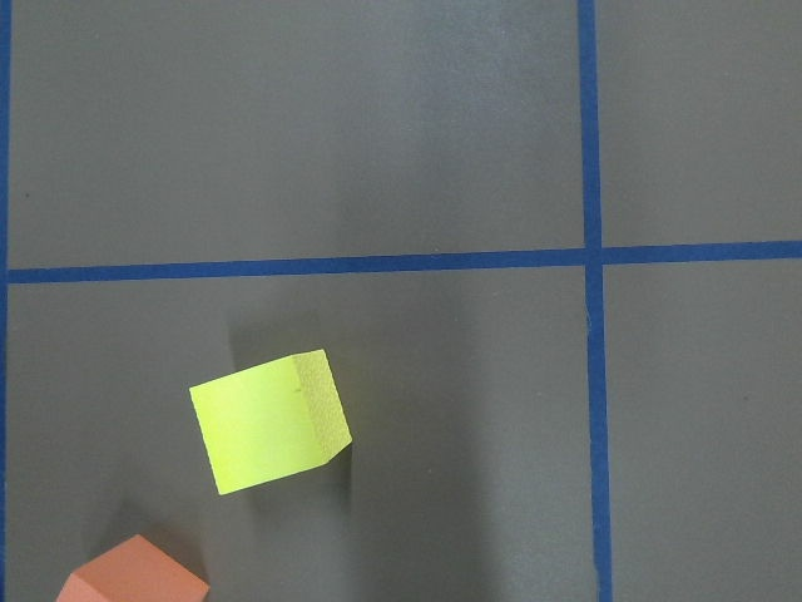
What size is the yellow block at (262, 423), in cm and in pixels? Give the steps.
Real size ~ 8.3 cm
Opposite edges: (204, 441), (340, 400)
Size in the image = sqrt((340 - 204)**2 + (441 - 400)**2) = 142 px
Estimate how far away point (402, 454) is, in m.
0.36
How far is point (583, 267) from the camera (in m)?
0.34
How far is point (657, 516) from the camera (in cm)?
33.3
